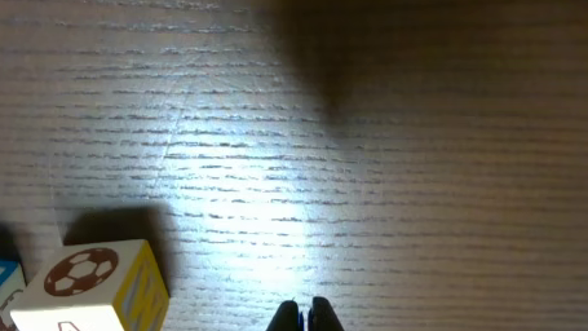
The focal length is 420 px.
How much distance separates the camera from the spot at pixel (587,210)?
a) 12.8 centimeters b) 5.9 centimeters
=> a
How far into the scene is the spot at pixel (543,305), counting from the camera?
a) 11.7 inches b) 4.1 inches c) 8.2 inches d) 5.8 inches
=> d
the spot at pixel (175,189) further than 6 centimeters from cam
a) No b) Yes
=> b
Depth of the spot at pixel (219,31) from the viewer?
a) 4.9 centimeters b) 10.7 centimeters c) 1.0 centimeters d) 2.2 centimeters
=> b
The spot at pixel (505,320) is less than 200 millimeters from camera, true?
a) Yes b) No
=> a
